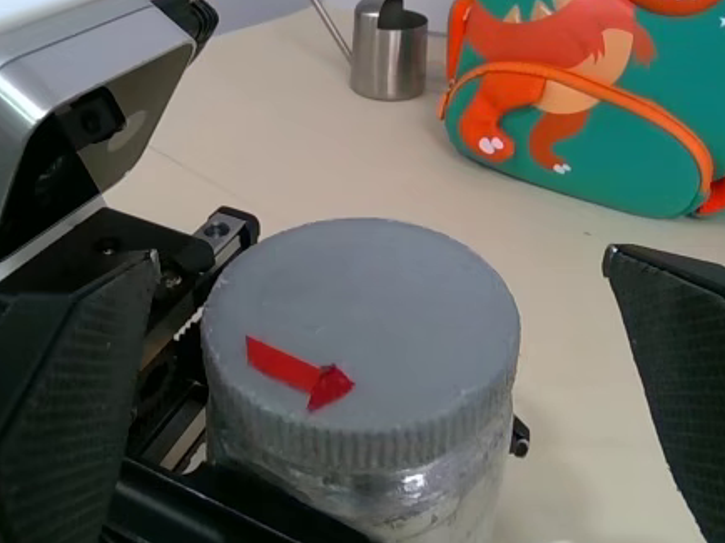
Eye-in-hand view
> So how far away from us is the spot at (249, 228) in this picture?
~17 cm
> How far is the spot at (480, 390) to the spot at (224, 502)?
~5 cm
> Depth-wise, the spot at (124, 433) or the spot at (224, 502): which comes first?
the spot at (124, 433)
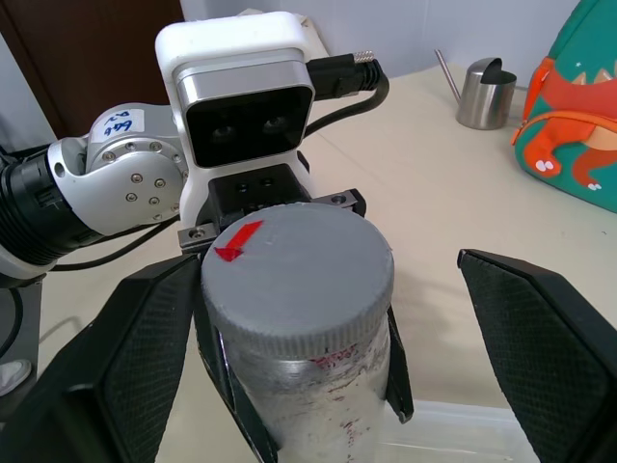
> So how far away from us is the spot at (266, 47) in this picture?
~11 cm
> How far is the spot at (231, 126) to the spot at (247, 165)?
~3 cm
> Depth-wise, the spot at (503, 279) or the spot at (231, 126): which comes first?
the spot at (503, 279)
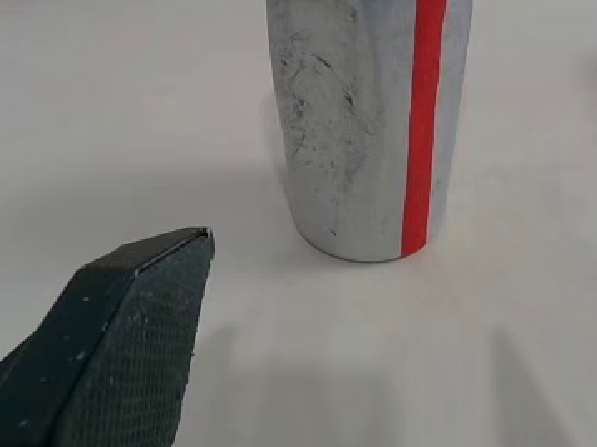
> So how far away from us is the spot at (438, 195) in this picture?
~20 cm
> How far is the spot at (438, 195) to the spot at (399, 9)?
~6 cm
